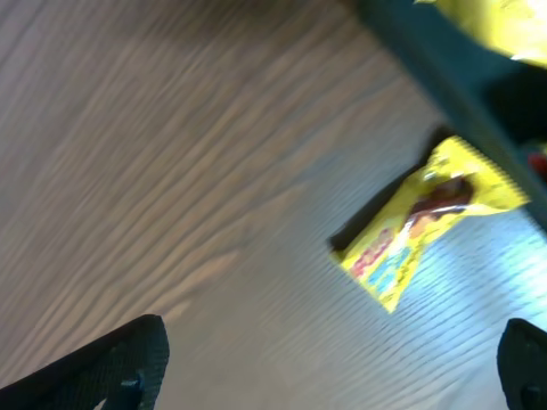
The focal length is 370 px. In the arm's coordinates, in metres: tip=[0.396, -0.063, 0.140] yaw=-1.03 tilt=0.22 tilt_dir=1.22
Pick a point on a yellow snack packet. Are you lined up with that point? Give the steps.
Yellow snack packet: at (459, 187)
Where the gripper would land: (360, 192)
Gap right in the picture: about 0.056 m
Gap up in the picture: about 0.010 m
Picture right, in the arm's axes = (cos(yaw), sin(yaw)) = (cos(-1.03), sin(-1.03)) = (0.515, -0.857)
Picture up, in the arm's axes = (-sin(yaw), cos(yaw)) = (0.857, 0.515)
Move = gap right * picture right + gap up * picture up = 0.056 * (0.515, -0.857) + 0.010 * (0.857, 0.515) = (0.037, -0.043) m
Goal = tip + move = (0.396, -0.063) + (0.037, -0.043) = (0.433, -0.106) m
Length of the move = sqrt(0.037^2 + (-0.043)^2) = 0.057 m
Lined up (within 0.02 m)? 0.057 >= 0.02, so no
